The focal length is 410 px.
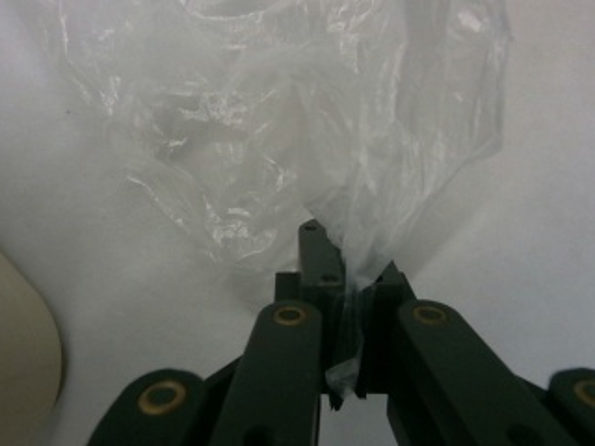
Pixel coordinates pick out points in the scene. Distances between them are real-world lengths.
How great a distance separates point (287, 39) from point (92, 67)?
0.062 m

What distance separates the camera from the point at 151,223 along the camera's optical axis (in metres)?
0.114

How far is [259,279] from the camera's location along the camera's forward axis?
0.302 feet

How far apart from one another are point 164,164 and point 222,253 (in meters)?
0.025

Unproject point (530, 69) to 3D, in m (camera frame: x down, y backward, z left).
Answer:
(-0.047, -0.121, -0.071)

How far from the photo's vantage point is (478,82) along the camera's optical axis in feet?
0.323

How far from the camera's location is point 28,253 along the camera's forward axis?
0.365ft

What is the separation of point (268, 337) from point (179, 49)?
72 mm

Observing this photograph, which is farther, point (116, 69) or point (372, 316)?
point (116, 69)

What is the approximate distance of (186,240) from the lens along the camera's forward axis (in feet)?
0.354

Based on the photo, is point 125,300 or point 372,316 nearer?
point 372,316

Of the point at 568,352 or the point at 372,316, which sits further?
the point at 568,352

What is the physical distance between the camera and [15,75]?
120 millimetres

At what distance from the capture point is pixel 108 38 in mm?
121

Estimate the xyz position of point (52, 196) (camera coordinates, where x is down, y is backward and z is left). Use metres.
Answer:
(-0.008, -0.114, 0.069)

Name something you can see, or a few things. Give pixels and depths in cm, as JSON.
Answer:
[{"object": "bag", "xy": [279, 119], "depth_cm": 9.6}]

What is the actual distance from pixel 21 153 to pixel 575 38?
170 mm

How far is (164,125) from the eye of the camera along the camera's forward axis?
9.5 centimetres
